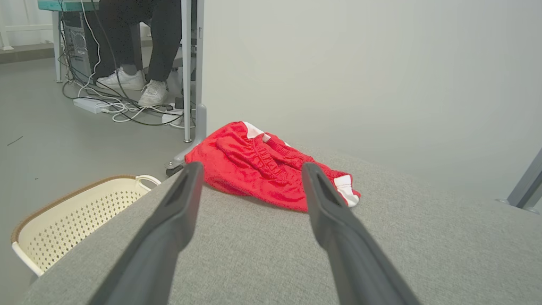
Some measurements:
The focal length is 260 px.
If you measured straight from the surface at x=218, y=89 to the garment at x=261, y=172 with a ruler, what would you get in inches? Digits only.
Answer:
25.1
Compare the depth of the surface at x=218, y=89 and the garment at x=261, y=172; which is closer to the camera?
Answer:
garment at x=261, y=172
Say whether the surface at x=277, y=152 sits closer to the lens than the surface at x=95, y=138 does. (yes/no)
Answer:
Yes
